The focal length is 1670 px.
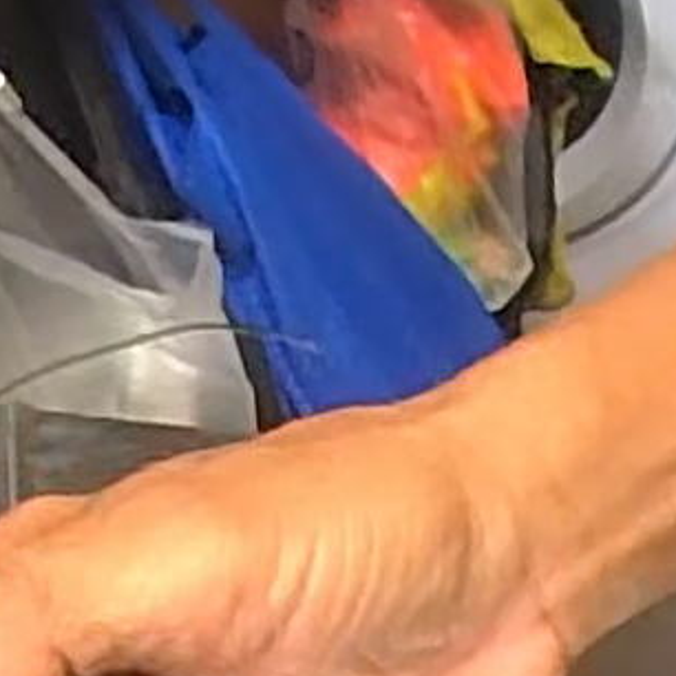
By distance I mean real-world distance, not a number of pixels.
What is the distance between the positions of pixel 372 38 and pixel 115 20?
1.171 feet

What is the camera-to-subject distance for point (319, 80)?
3.284 feet

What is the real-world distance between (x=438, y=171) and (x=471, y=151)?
0.02 m

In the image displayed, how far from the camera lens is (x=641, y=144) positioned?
1.44 metres

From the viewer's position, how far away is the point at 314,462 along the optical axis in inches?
10.41

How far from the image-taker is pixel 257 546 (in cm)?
24.5

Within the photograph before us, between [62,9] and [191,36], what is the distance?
0.328 feet

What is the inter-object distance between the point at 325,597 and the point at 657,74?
123.1 cm

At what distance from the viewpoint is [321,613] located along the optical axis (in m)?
0.25

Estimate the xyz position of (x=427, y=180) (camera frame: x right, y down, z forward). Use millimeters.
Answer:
(56, -98, 1030)

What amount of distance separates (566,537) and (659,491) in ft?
0.08

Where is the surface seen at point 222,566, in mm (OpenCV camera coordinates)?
(-17, 33, 243)

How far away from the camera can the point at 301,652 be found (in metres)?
0.25

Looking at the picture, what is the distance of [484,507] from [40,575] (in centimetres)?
7.8

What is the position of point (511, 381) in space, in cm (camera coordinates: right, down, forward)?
(3.0, 0.7, 29.0)

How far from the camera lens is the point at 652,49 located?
4.644 feet

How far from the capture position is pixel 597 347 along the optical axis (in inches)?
11.94

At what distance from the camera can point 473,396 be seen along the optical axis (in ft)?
0.94
